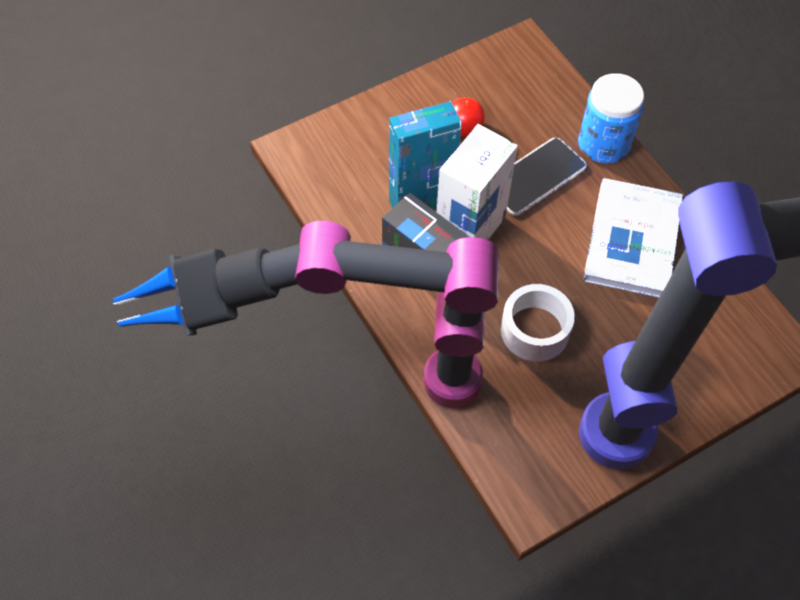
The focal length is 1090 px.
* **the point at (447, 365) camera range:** 4.6 ft
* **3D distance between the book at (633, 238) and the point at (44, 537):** 4.0 ft
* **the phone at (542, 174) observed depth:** 5.4 ft
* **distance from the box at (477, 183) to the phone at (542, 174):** 0.8 ft
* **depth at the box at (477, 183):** 4.7 ft
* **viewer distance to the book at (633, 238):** 5.2 ft
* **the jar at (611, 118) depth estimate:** 5.2 ft
